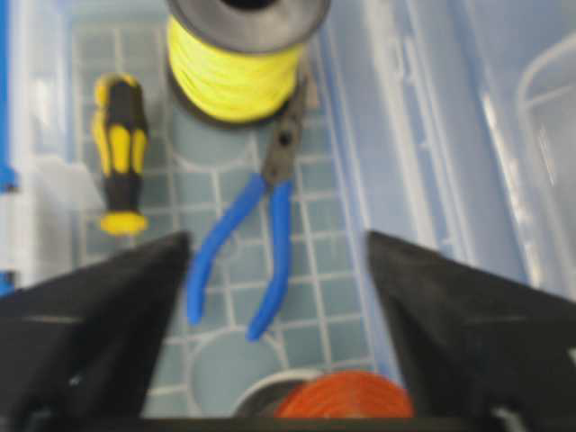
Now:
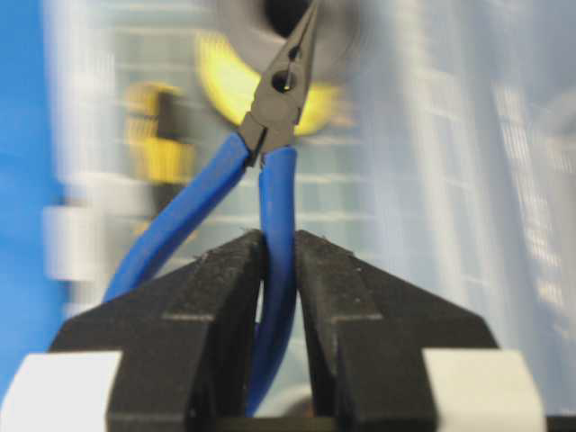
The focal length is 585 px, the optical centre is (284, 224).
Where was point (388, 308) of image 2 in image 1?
on the gripper
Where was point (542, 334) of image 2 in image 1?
hidden
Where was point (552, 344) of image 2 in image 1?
hidden
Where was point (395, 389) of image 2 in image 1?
on the gripper
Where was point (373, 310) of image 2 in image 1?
on the gripper
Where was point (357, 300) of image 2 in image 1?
on the gripper
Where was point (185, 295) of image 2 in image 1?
on the gripper
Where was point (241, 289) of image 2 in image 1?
on the gripper
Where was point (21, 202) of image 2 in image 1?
out of view
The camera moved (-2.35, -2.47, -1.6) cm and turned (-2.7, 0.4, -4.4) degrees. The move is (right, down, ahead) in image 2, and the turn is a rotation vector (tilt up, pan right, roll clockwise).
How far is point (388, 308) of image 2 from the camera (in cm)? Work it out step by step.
Match in image 1: it moves with the camera, so can't triangulate
Depth by eye: about 9.4 cm
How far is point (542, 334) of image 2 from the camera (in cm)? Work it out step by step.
Match in image 1: hidden, so can't triangulate
Depth by eye: about 34.6 cm
